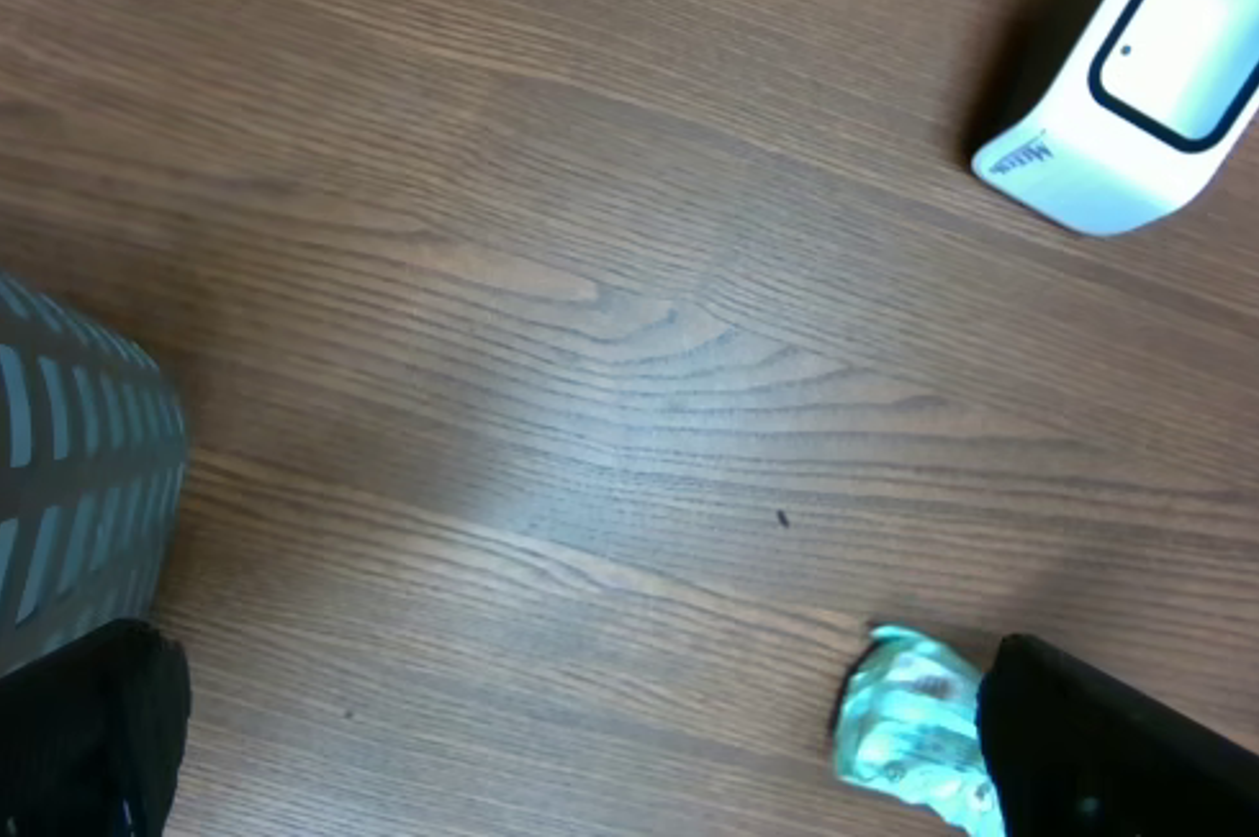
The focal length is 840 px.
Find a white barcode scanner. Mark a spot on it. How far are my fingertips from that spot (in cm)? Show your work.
Where the fingertips would meet: at (566, 672), depth ≈ 9.5 cm
White barcode scanner: at (1183, 14), depth ≈ 35.6 cm
Ahead = object depth − fingertip depth = 35.6 − 9.5 = 26.1 cm
Right of the fingertips ≈ 26.4 cm
Down from the fingertips ≈ -19.1 cm
Straight-line distance = √(ahead² + right² + down²) = √(26.1² + 26.4² + (-19.1)²) = 41.7 cm
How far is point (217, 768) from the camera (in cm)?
36.4
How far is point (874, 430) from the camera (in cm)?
41.6
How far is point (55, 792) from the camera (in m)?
0.08
